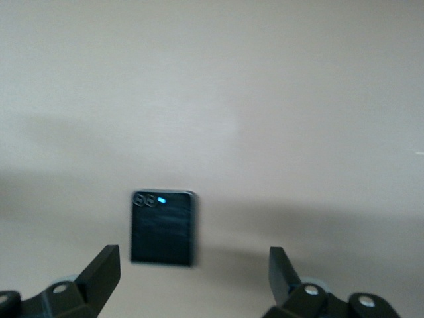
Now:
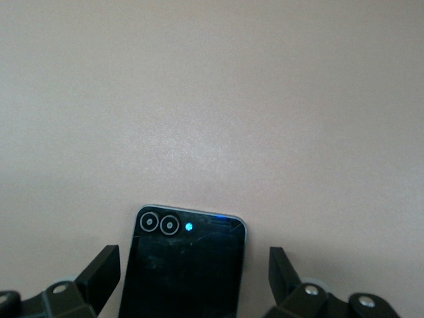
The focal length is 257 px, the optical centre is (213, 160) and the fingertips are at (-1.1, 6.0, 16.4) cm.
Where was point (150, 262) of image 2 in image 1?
[144, 229]
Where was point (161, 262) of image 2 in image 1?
[152, 229]
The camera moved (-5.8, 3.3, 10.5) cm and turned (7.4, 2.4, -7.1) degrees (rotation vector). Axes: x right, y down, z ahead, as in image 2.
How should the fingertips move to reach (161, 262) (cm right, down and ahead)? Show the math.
In image 1: (152, 229)
Lens distortion: small
Without the rotation = (152, 229) rotated by (-7.4, -2.4, 7.1) degrees = (127, 258)
Disparity in x = 127 - 161 = -34 px
Pixels from centre = 127 - 213 = -86 px
Depth = (focal length * move right - pixels from centre * move ahead) / disparity = (257 * (-5.8) - (-86) * 10.5) / (-34) = (-1490.6 - (-903)) / (-34) = -587.6 / (-34) = 17.3 cm
Right of the camera = (x - centre x) * depth / focal length = (161 - 213) * 17.3 / 257 = -3.5 cm
Down from the camera = (y - centre y) * depth / focal length = (262 - 160) * 17.3 / 257 = 6.9 cm
Offset = (right, down, depth) - fingertips = (-3.5, 6.9, 17.3) - (-1.1, 6.0, 16.4) = (-2.4, 0.9, 0.9) cm
Between the fingers? maybe
